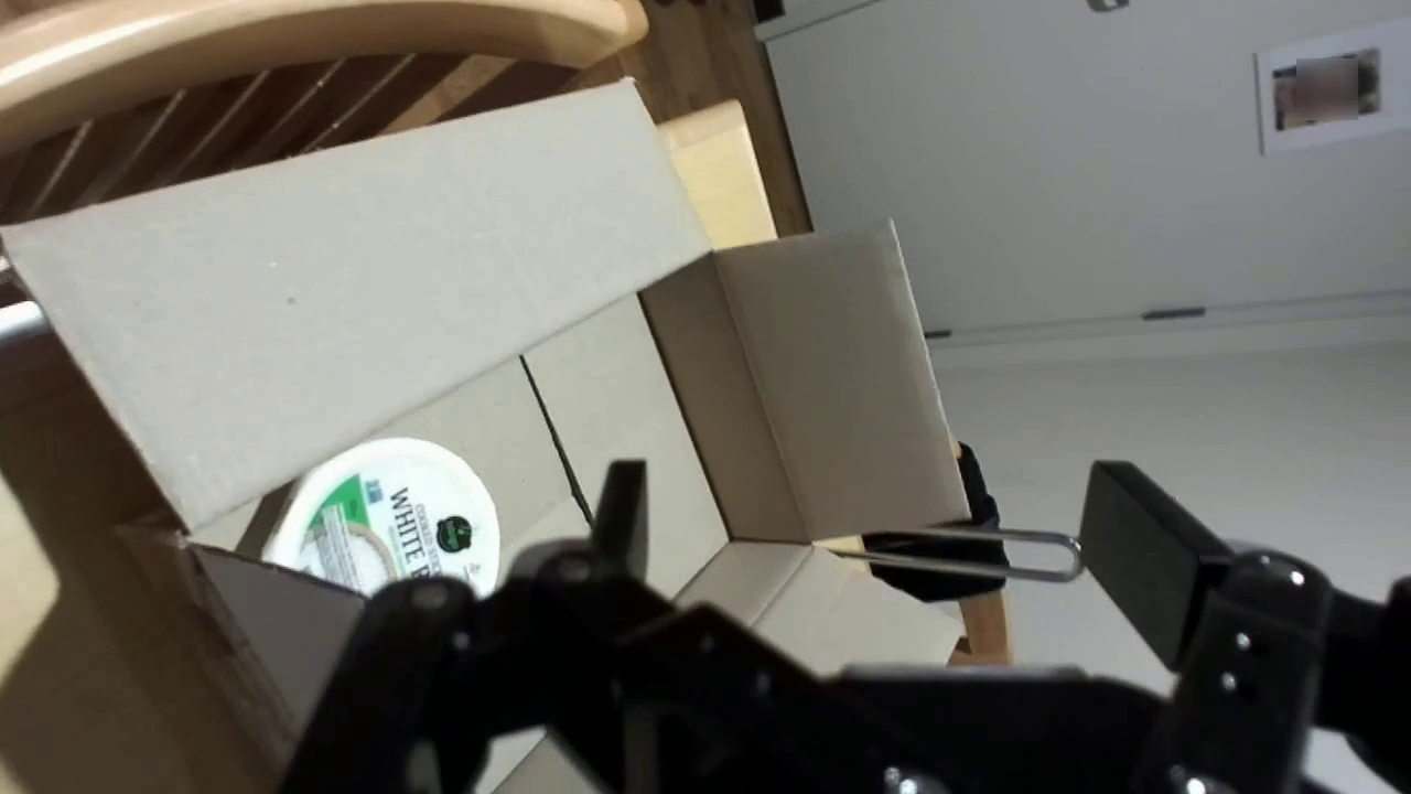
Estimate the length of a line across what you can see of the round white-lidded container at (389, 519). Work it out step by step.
Actual span ≈ 12.4 cm
Edge pixels: (284, 513), (496, 519)
Apparent span = √((496 − 284)² + (519 − 513)²) = 212 px
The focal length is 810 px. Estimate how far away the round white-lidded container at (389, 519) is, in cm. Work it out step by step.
Distance from the camera = focal length × actual span / apparent span = 810 × 12.4 / 212 = 47.4 cm
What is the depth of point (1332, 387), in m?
1.891
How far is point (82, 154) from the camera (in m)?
0.420
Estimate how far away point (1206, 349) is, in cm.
212.1
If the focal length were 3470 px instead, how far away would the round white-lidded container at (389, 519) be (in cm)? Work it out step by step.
Distance from the camera = focal length × actual span / apparent span = 3470 × 12.4 / 212 = 203.0 cm
